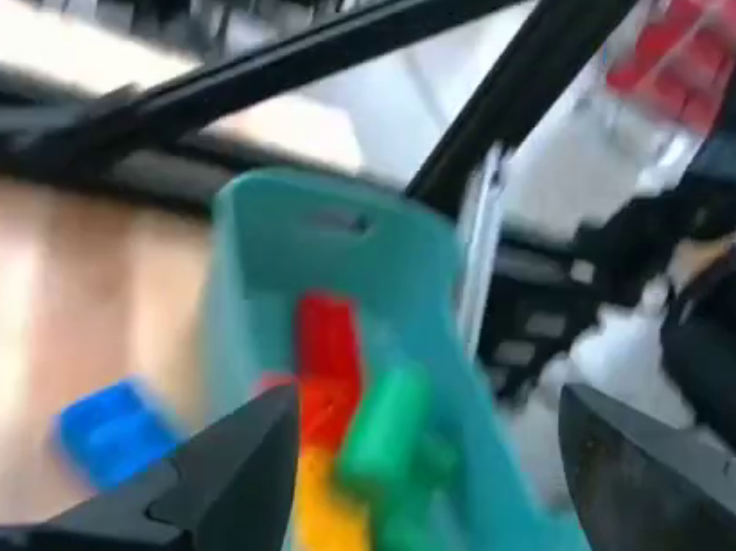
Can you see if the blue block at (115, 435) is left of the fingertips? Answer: yes
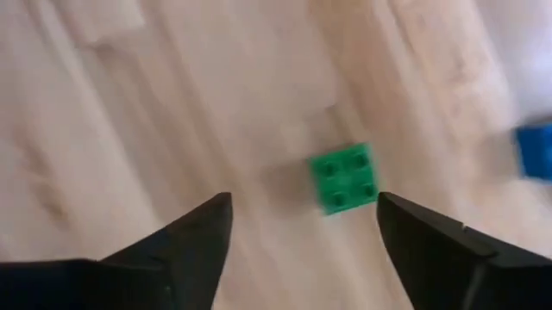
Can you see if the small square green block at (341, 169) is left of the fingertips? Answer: no
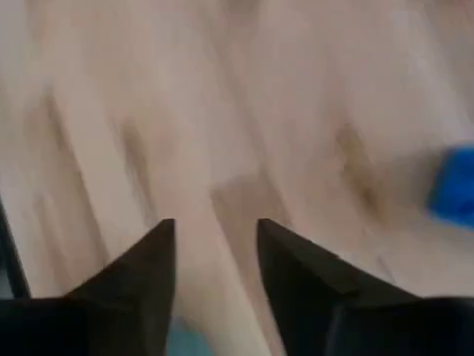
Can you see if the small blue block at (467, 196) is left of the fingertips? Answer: no
